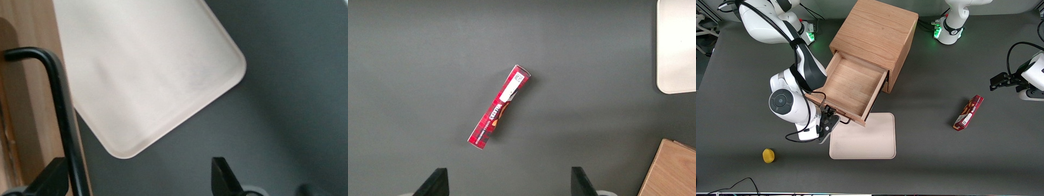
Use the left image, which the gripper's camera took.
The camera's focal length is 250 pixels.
### Is the black bar handle located at x=64, y=134 on the gripper's line, within 3 cm?
No

